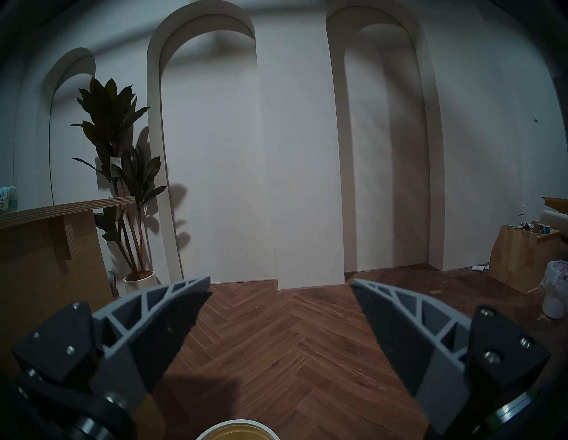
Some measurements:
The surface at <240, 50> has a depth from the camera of 58.4 inches.
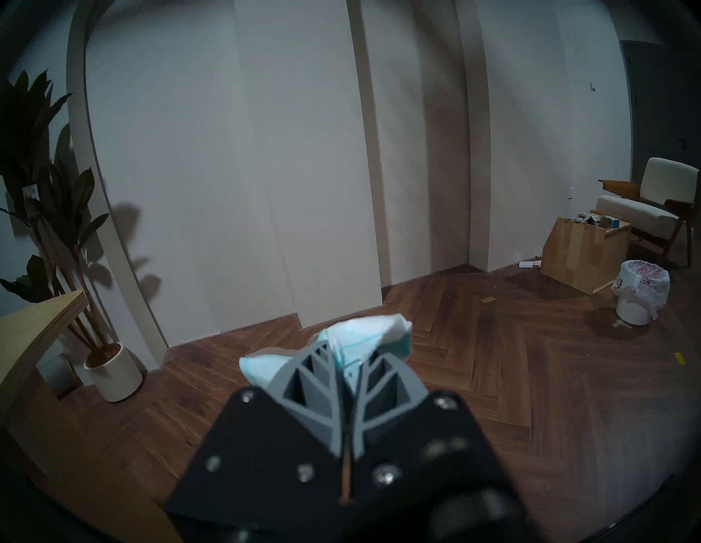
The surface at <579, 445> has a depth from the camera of 25.3 inches.
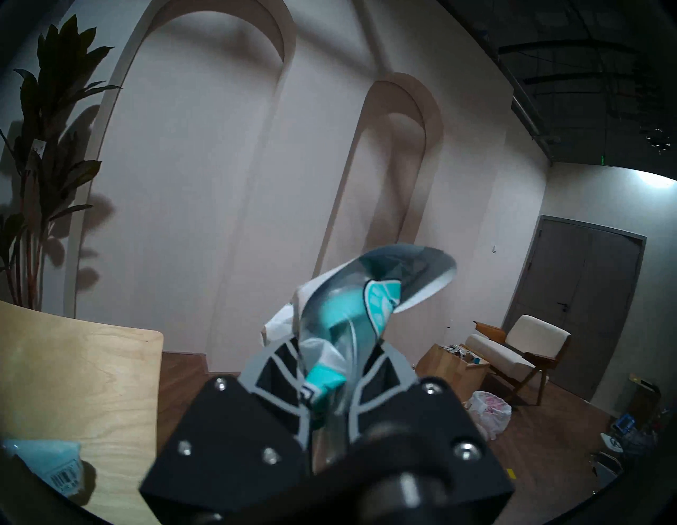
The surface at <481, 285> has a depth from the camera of 120.5 inches.
